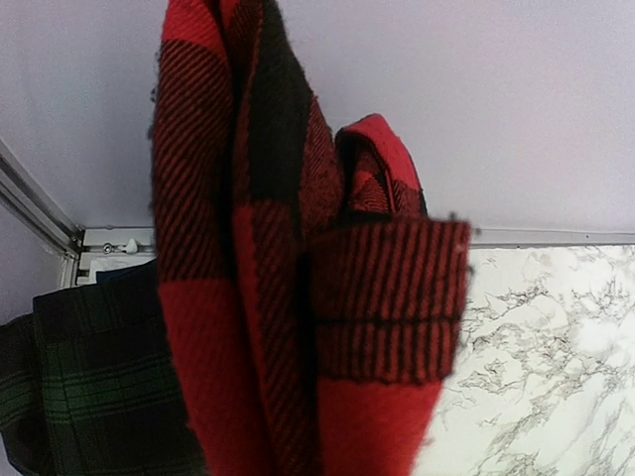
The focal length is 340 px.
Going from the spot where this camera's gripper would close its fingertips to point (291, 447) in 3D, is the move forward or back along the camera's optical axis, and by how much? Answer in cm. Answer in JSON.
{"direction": "back", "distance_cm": 3.6}

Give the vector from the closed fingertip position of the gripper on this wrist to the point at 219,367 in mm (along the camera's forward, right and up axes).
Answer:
(-36, -20, 31)

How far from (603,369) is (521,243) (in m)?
0.253

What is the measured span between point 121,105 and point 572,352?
1.897 feet

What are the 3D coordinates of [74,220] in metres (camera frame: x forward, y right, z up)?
(0.307, -0.282, 0.027)

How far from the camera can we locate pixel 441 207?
0.351m

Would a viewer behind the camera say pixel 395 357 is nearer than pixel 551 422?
Yes

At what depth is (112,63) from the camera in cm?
15.0

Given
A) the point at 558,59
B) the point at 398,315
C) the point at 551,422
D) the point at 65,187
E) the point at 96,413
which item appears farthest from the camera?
the point at 551,422

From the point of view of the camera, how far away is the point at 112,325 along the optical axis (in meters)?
0.220

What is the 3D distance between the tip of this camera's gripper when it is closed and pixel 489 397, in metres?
0.325

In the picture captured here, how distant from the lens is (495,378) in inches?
13.24

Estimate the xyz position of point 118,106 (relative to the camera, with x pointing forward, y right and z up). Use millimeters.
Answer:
(181, -136, 92)

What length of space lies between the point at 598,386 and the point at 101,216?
700 millimetres

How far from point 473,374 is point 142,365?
33.3 centimetres

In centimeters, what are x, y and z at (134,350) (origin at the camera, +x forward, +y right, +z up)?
(22.0, -14.5, -8.1)

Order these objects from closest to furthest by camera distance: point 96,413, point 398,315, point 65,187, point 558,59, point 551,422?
point 398,315 → point 558,59 → point 96,413 → point 65,187 → point 551,422

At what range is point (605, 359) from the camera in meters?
0.375

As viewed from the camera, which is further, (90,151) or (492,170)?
(492,170)

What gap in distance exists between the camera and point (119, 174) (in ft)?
0.811

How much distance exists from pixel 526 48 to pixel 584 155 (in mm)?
177

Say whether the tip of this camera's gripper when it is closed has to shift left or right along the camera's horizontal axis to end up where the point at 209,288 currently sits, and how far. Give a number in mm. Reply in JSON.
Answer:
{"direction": "left", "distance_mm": 21}

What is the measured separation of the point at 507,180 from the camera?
307mm

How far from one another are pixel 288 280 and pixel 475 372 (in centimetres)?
35.9

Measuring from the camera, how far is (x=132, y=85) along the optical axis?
168mm

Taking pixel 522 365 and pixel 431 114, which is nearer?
pixel 431 114

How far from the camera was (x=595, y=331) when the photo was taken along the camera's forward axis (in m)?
0.390
